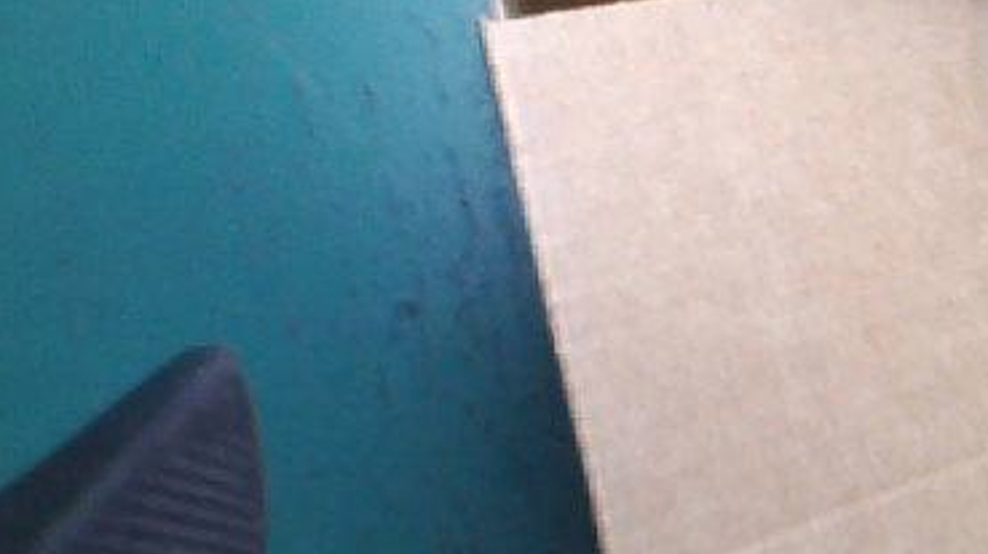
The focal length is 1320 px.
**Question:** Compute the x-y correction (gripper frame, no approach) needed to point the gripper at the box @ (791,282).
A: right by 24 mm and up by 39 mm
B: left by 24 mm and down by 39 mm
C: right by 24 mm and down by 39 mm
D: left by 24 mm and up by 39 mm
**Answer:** C

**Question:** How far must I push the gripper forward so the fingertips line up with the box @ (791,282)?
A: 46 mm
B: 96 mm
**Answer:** B

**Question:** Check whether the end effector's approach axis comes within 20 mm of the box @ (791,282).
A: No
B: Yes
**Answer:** A

